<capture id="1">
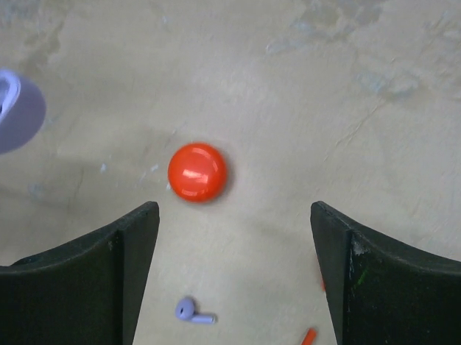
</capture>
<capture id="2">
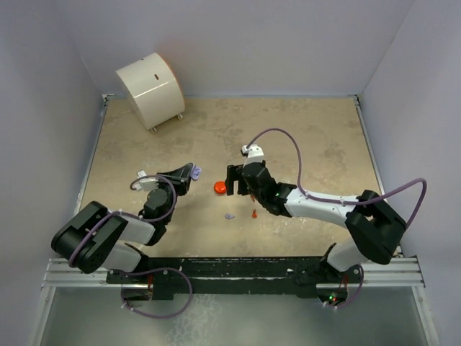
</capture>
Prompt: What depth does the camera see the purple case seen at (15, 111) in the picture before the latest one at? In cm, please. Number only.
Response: 15.0

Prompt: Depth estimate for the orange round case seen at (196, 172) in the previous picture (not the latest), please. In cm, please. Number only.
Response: 22.8

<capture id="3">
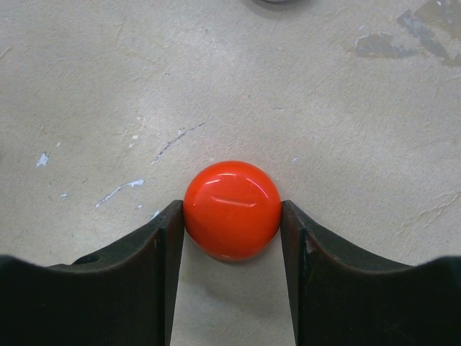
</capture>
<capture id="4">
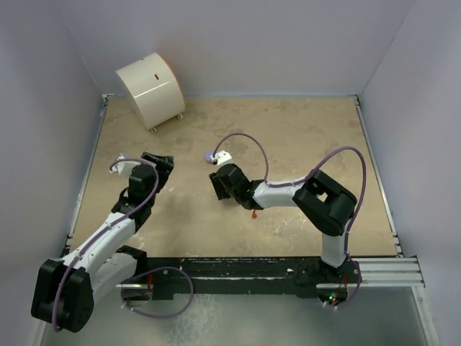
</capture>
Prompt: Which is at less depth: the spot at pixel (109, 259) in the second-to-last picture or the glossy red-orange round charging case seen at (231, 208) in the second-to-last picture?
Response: spot at pixel (109, 259) in the second-to-last picture

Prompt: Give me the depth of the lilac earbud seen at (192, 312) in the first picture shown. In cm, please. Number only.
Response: 22.9

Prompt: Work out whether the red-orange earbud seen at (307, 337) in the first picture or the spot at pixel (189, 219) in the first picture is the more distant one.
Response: spot at pixel (189, 219) in the first picture

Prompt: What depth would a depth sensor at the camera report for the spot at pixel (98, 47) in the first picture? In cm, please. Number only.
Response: 29.2

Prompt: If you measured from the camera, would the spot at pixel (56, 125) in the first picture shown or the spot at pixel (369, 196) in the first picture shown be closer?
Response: spot at pixel (369, 196) in the first picture shown

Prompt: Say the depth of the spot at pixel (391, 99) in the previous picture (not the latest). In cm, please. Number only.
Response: 15.2

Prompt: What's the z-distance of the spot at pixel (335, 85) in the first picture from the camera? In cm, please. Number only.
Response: 22.6

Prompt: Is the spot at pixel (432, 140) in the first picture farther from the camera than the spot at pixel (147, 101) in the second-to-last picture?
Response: Yes.

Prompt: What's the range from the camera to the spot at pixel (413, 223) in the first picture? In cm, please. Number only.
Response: 20.1

